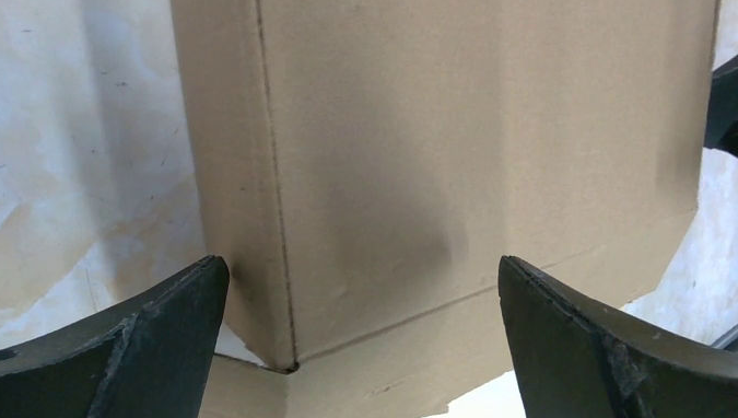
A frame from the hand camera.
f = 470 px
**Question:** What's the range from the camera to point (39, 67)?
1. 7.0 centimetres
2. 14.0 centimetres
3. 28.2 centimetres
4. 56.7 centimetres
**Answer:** 2

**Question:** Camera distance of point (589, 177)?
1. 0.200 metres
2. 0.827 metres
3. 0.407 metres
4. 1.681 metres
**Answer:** 1

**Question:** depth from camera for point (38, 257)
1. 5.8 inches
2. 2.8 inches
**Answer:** 1

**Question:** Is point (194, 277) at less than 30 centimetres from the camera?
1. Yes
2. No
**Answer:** 1

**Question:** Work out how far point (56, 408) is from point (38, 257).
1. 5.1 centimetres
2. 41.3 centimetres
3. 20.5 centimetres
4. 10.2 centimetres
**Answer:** 4

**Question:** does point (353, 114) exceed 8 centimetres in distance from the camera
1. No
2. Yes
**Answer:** 2

